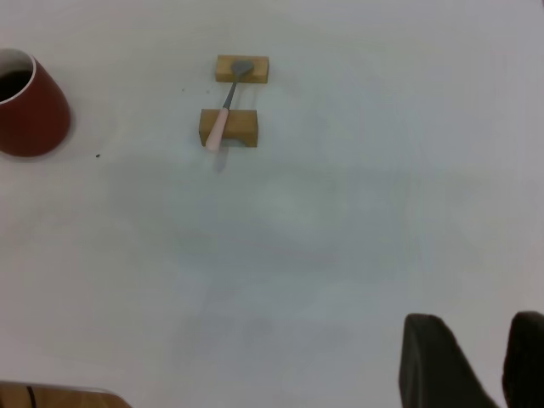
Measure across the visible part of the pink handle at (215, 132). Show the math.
True span: about 4.9 cm
Opposite edges: (211, 150), (223, 108)
Apparent span = sqrt((223 - 211)^2 + (150 - 108)^2) = 44 px
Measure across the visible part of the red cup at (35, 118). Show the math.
True span: about 10.3 cm
Opposite edges: (35, 59), (35, 155)
Apparent span = 155 - 59 = 96 px
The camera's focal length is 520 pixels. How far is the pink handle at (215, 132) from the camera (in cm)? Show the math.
Depth = focal length * true span / apparent span = 520 * 4.9 / 44 = 57.9 cm
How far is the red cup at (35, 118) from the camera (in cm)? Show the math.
Depth = focal length * true span / apparent span = 520 * 10.3 / 96 = 55.8 cm
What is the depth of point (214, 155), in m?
0.57
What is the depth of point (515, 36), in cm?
65.5
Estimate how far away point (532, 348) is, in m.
0.12
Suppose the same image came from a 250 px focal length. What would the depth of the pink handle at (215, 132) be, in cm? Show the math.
Depth = focal length * true span / apparent span = 250 * 4.9 / 44 = 27.8 cm
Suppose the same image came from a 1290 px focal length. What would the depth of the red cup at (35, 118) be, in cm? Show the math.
Depth = focal length * true span / apparent span = 1290 * 10.3 / 96 = 138.4 cm
